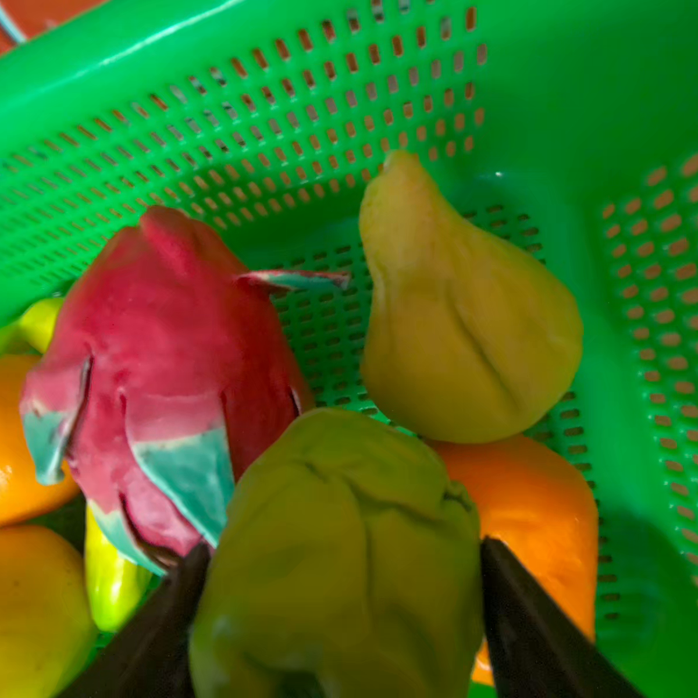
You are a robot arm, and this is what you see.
Operator: From the camera's view, which way, right or left, would the dragon fruit at 164,362 need to slide to meet the gripper?
Robot: Right
Operator: Panning a tight window horizontally from the pear at 462,320 toward the banana at 111,586: is that a pan to the left or right?
Robot: Left
Operator: Split the photo with one vertical cut so the bumpy green fruit at 334,513 and the pear at 462,320 land in different parts: is the pear at 462,320 in the left or right part?
Robot: Right
Operator: To move the banana at 111,586 farther from the middle of the picture, which way would it have to go, left or right?
Robot: Left
Operator: If you slide a card upward over the picture from the bottom, which of the dragon fruit at 164,362 or the bumpy green fruit at 334,513 disappears sooner?
Robot: The bumpy green fruit
Operator: If I poke the dragon fruit at 164,362 on its right side, will it slide toward the centre of the photo?
Robot: No
